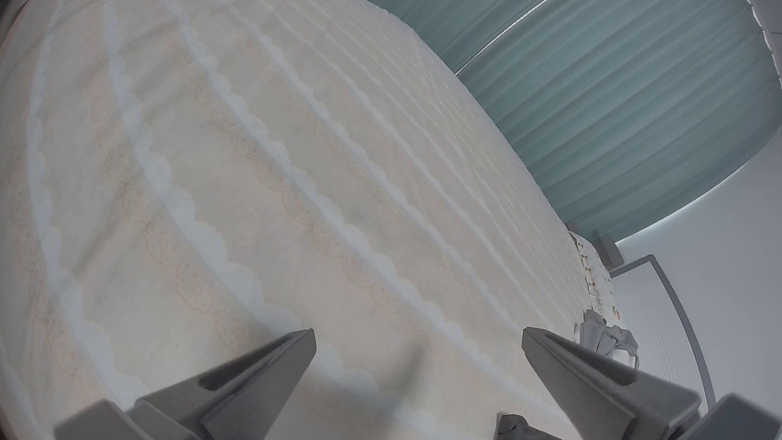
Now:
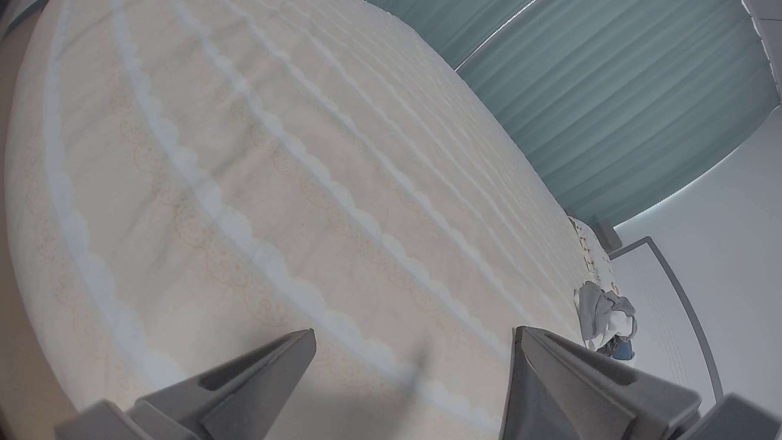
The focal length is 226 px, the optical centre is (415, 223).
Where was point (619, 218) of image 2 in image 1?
[621, 233]
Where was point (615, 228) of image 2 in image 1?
[617, 244]
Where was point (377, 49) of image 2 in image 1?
[357, 47]
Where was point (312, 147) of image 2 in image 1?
[208, 204]
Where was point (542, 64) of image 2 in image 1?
[547, 70]
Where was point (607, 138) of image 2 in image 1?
[613, 151]
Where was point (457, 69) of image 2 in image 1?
[458, 73]
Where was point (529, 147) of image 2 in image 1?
[531, 157]
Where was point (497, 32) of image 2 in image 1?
[501, 34]
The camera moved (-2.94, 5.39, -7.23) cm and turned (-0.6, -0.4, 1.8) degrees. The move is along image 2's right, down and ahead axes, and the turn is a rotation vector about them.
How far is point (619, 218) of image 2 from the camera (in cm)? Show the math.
Same point in image 1: (621, 233)
Lens distortion: too large to triangulate
Depth by eye ≈ 145.0 cm
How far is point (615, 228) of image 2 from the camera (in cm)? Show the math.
Same point in image 1: (617, 244)
Lens distortion: too large to triangulate
Depth by eye ≈ 147.1 cm
